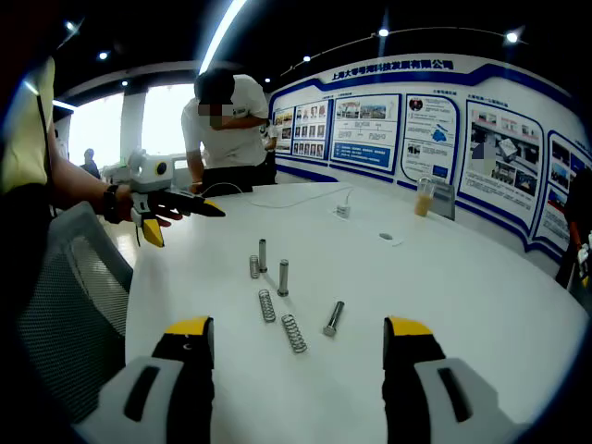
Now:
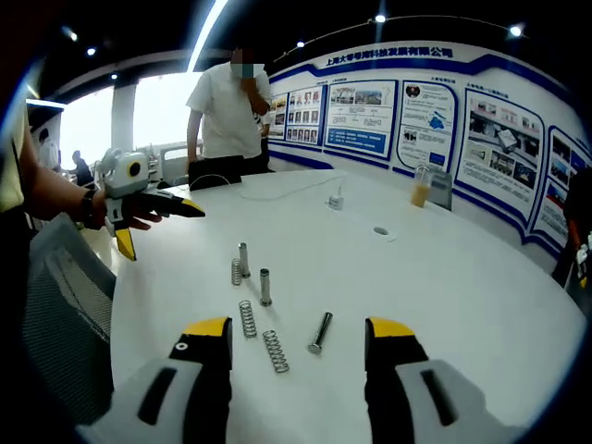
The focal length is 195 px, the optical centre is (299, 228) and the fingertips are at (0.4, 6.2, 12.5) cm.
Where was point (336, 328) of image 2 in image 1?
[347, 316]
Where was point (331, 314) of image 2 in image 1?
[343, 303]
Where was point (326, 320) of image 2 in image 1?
[338, 308]
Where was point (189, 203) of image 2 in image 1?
[210, 204]
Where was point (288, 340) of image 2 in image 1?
[303, 325]
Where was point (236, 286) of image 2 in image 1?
[254, 279]
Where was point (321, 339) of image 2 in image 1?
[334, 324]
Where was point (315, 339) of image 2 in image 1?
[329, 324]
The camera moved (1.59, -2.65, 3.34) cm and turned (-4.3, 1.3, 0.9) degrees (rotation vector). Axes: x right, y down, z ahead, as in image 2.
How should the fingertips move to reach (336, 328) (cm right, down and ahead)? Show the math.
In image 1: (347, 316)
Lens distortion: too large to triangulate
Depth by eye ≈ 22.2 cm
Right of the camera ≈ 4.7 cm
Down from the camera ≈ 12.8 cm
From the fingertips = (right, down, depth) - fingertips = (4.7, 12.8, 22.2) - (0.4, 6.2, 12.5) = (4.3, 6.6, 9.7) cm
Between the fingers? no
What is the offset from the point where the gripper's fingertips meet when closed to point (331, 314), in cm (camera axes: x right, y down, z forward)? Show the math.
In image 1: (343, 303)
Lens distortion: too large to triangulate
Depth by eye ≈ 23.4 cm
Right of the camera ≈ 4.2 cm
Down from the camera ≈ 11.3 cm
From the fingertips = (right, down, depth) - fingertips = (4.2, 11.3, 23.4) - (0.4, 6.2, 12.5) = (3.8, 5.1, 10.9) cm
Between the fingers? no
